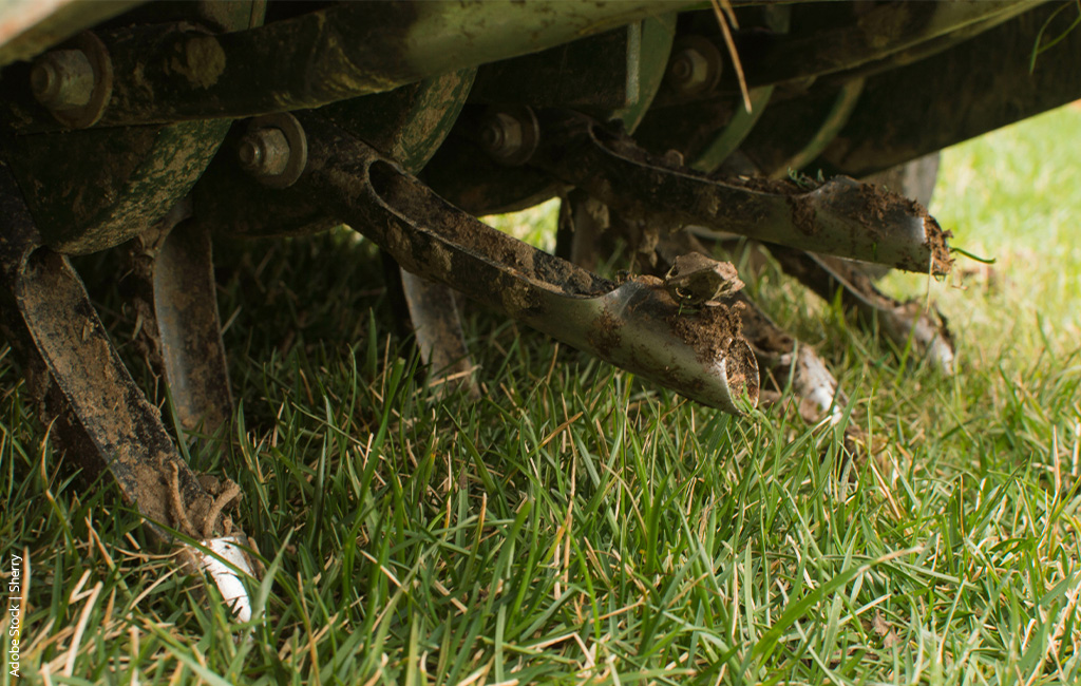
(1) Need to know if the metal rod at (531, 278) is further from the camera than the point at (354, 44).
Solution: yes
(2) How far into the scene is the point at (631, 588), counting from the camera?
Solution: 0.541 m
(3) how far apart the point at (631, 588) and the metal rod at (531, 278)
Solution: 0.132 m
(4) Is distance camera to the point at (87, 347) smaller than 0.99 m?
Solution: yes
(5) Can you tell how far the point at (728, 220) is from the camera?
Solution: 0.616 m
